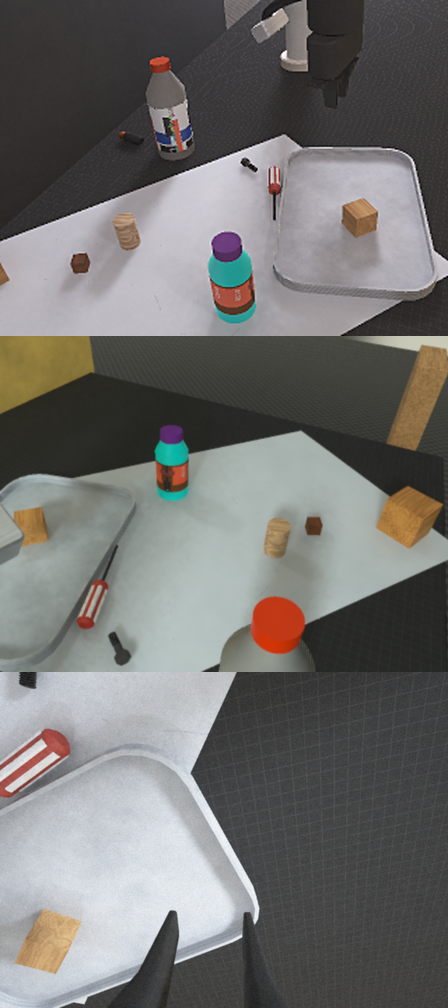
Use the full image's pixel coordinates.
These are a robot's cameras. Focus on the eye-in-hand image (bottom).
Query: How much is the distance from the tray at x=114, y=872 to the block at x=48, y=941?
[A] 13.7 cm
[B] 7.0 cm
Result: B
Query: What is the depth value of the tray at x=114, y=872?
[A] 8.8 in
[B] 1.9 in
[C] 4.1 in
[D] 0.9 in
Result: A
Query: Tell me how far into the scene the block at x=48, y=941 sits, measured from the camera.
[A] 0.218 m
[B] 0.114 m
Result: A
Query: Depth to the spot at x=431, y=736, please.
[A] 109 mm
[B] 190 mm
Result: B
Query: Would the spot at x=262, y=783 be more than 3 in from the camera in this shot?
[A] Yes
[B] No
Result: A
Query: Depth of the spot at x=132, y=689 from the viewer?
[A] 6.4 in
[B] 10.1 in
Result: A
